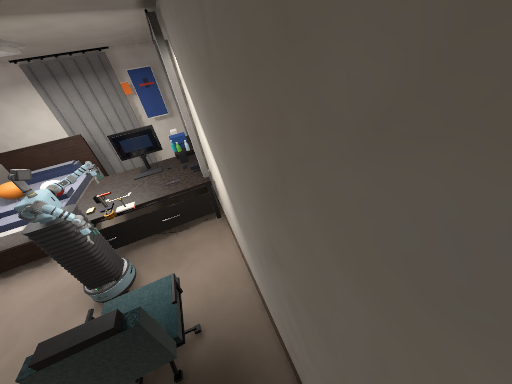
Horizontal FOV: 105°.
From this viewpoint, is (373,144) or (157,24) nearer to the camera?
(373,144)

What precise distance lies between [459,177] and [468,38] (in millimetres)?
95

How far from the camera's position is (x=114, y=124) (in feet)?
14.578

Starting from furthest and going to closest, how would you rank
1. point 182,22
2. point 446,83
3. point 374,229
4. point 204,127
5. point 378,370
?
point 204,127 > point 182,22 > point 378,370 > point 374,229 > point 446,83

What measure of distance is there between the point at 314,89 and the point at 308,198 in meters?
0.201

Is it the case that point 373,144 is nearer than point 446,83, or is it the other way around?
point 446,83

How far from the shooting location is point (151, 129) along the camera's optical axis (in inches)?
128.91

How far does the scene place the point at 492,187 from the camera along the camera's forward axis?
0.140 metres

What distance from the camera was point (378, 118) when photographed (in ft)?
0.664

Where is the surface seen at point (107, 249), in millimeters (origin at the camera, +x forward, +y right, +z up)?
(2244, -1689, -654)

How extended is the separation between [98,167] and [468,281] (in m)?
5.703

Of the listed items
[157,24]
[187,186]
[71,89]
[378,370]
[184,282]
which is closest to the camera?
[378,370]

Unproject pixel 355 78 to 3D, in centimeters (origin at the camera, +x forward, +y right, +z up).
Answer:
(21.1, 10.6, 12.1)

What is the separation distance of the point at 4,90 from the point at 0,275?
3.337 m

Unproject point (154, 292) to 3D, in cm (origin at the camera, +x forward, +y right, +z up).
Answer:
(170.8, -87.8, -87.0)

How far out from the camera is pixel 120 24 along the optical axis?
250.6 cm

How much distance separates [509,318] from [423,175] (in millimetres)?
128

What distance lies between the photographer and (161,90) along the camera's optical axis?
4597 millimetres

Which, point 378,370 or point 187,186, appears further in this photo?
point 187,186

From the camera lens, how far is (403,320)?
0.268 metres

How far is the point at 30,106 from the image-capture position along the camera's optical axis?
390.9 centimetres

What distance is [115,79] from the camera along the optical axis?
4.087 meters

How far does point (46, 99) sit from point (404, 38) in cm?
583.3
